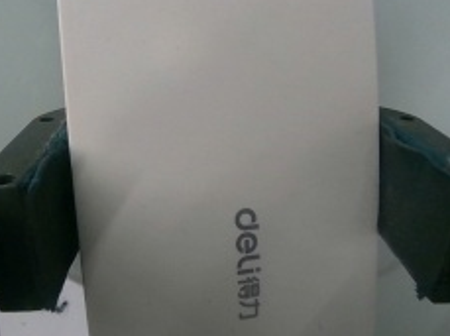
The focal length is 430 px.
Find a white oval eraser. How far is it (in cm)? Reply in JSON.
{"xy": [219, 59], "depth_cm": 9.0}
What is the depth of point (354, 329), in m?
0.101
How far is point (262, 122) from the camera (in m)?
0.092
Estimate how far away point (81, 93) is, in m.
0.089
